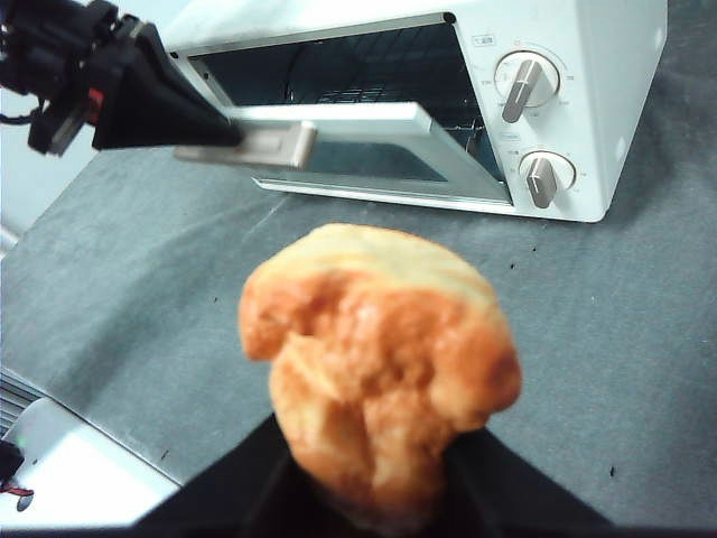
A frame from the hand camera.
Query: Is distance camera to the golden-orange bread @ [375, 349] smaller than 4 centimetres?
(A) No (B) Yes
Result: A
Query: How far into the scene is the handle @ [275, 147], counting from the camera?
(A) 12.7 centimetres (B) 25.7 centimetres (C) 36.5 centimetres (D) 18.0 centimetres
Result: C
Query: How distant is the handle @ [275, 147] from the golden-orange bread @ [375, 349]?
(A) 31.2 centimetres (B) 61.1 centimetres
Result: A
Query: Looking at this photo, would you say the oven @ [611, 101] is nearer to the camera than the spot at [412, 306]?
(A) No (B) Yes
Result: A
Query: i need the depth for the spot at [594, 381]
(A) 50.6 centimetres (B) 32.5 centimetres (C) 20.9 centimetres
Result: B
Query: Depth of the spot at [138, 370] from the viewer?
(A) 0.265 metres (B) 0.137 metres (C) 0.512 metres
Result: C
